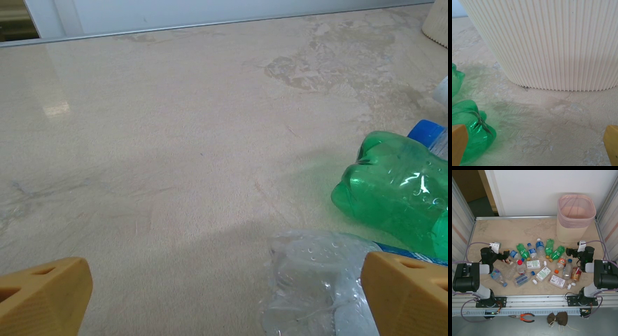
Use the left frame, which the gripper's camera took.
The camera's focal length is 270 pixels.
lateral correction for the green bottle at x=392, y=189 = right
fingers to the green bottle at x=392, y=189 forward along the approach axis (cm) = 6
